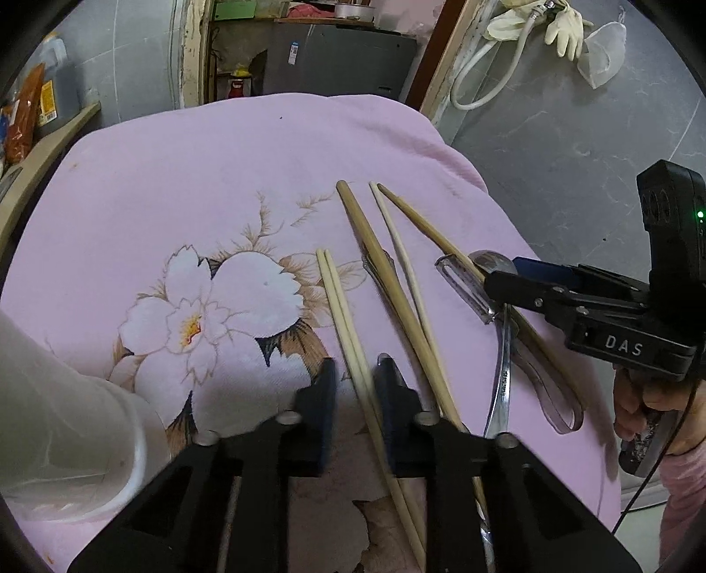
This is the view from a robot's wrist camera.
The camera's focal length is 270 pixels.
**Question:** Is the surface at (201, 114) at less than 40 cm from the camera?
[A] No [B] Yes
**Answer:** B

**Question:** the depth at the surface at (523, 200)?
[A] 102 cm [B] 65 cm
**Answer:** B

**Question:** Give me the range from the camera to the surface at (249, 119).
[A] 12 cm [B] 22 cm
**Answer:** B

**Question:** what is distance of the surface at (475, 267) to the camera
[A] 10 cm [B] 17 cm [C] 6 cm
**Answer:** B

